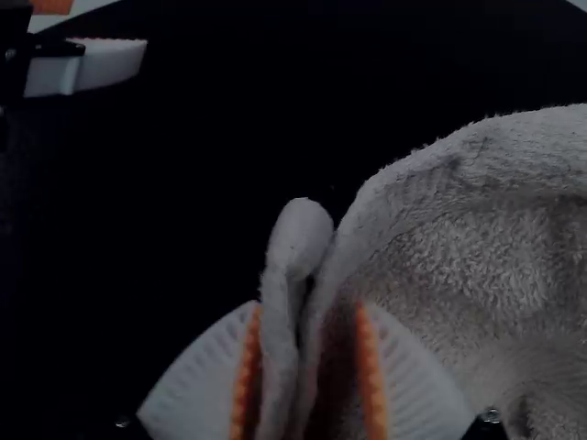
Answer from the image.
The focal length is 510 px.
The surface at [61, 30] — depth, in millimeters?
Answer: 369 mm.
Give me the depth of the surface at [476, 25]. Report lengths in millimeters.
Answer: 410 mm.
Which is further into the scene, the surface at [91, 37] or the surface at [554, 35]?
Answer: The surface at [554, 35].
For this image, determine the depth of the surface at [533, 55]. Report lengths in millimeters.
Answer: 384 mm.
